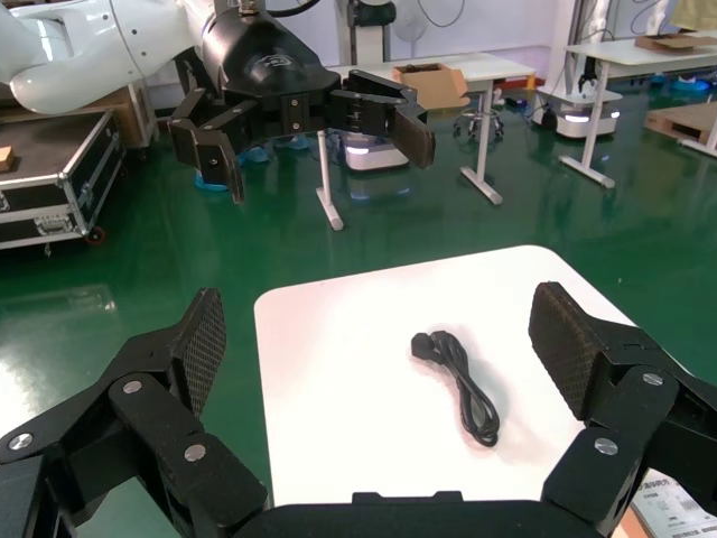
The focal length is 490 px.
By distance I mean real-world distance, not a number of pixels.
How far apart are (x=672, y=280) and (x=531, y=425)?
75.70 inches

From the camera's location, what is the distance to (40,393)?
1694 mm

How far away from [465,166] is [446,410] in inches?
111.74

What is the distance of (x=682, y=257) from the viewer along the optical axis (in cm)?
231.0

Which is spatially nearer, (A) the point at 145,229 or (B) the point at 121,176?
(A) the point at 145,229

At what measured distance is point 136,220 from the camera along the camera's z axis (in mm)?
2806

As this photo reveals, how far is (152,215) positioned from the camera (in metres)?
2.854

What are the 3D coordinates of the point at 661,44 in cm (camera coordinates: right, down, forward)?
(170.5, -126.5, 278.5)

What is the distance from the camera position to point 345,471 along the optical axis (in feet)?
1.898

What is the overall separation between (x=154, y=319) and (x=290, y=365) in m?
1.510

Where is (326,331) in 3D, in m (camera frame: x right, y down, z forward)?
(-0.052, 0.101, 0.795)

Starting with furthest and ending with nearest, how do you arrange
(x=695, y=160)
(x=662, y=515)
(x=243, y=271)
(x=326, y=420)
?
(x=695, y=160) > (x=243, y=271) > (x=326, y=420) > (x=662, y=515)

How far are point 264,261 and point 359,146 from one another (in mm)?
1177

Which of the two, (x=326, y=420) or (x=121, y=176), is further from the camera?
(x=121, y=176)

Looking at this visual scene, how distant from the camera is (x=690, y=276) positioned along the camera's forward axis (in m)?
2.174

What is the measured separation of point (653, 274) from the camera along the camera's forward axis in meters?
2.203

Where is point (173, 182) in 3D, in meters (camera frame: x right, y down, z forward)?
(-1.248, -0.583, 3.254)

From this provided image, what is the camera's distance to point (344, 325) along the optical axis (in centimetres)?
80.4

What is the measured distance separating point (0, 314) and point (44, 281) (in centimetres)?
25.5

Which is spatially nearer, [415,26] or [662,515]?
[662,515]

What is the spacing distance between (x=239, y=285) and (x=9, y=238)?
1.139 m

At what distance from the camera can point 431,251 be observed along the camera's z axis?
2420 millimetres

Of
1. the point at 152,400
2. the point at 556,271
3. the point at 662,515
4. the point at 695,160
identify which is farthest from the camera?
the point at 695,160
